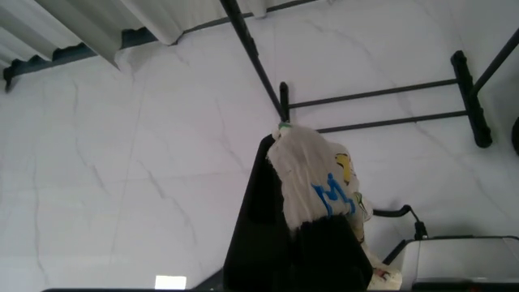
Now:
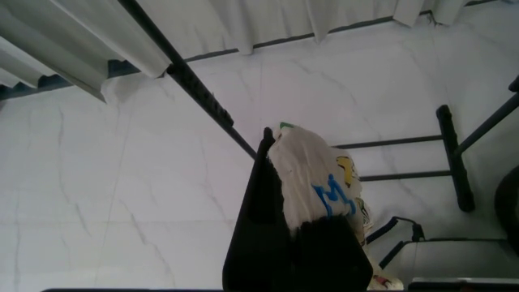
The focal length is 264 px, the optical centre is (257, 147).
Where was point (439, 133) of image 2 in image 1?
[453, 77]
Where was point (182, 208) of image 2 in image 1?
[199, 162]
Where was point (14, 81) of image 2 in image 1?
[29, 54]
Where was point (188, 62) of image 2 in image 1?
[202, 29]
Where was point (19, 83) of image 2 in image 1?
[35, 57]
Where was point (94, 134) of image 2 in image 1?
[109, 101]
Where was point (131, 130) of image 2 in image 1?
[147, 94]
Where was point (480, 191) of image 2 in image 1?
[496, 127]
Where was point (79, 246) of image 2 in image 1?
[97, 205]
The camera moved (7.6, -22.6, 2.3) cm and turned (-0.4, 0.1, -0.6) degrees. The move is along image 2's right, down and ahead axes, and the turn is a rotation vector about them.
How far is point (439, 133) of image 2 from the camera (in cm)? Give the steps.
Same point in image 1: (453, 77)
Lens distortion: small
Without the rotation = (453, 77) rotated by (0.4, -0.1, 0.6) degrees = (453, 77)
Shift in y = 77 - 133 = -56 px
Pixels from centre = 77 - 147 = -70 px
Depth = (focal length * move down - pixels from centre * move ahead) / shift = (264 * (-22.6) - (-70) * 2.3) / (-56) = (-5966.4 - (-161)) / (-56) = -5805.4 / (-56) = 103.7 cm
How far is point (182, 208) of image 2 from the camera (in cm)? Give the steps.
Same point in image 1: (199, 162)
Lens distortion: small
Without the rotation = (199, 162) rotated by (0.4, -0.1, 0.6) degrees = (198, 160)
Shift in y = 160 - 208 = -48 px
Pixels from centre = 160 - 147 = 13 px
Depth = (focal length * move down - pixels from centre * move ahead) / shift = (264 * (-22.6) - 13 * 2.3) / (-48) = (-5966.4 - 29.9) / (-48) = -5996.3 / (-48) = 124.9 cm
